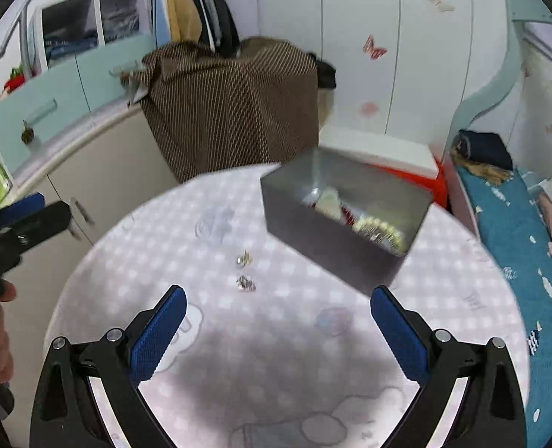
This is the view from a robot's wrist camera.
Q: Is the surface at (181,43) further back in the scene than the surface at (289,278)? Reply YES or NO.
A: YES
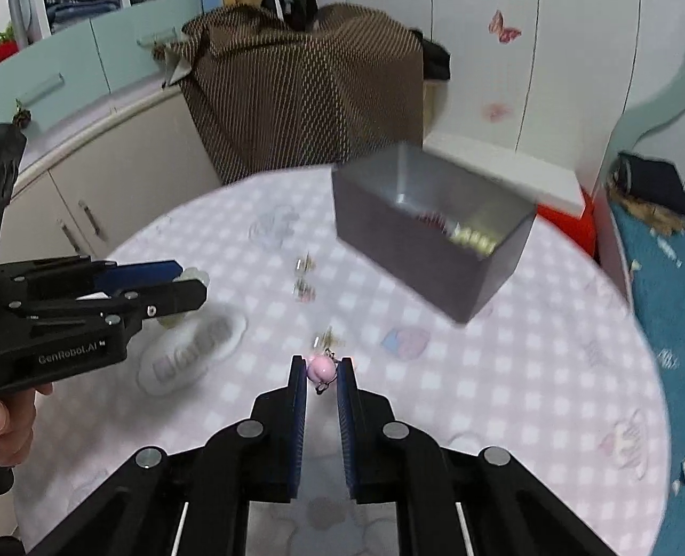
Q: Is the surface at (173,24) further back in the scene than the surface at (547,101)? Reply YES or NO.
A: NO
